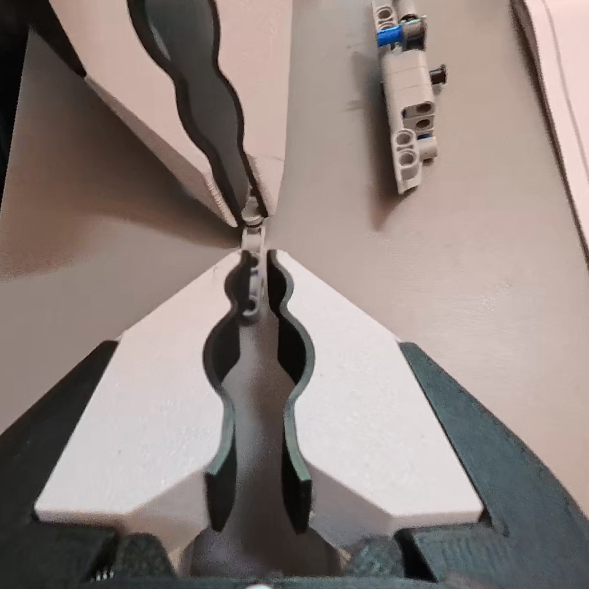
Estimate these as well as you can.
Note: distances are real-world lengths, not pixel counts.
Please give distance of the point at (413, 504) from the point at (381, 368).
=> My estimate is 3 cm.
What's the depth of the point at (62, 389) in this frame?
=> That's 8 cm.
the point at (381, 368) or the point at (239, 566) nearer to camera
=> The point at (381, 368), it seems.
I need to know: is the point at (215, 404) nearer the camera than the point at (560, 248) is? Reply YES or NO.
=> YES
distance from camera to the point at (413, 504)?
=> Maybe 7 cm.
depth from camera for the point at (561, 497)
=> About 7 cm.
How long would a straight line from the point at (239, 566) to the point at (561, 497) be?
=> Somewhere around 10 cm.
